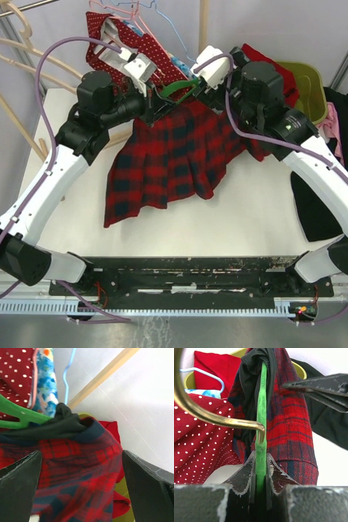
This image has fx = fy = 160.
(1) Which side of the fingers is the waistband at (64, 425) on, and how far over? [cm]
Solution: Left by 1.5 centimeters
(2) If the hand keeps moving straight where it points, how far until the fingertips are level with the waistband at (64, 425)? [cm]
Solution: 1.7 centimeters
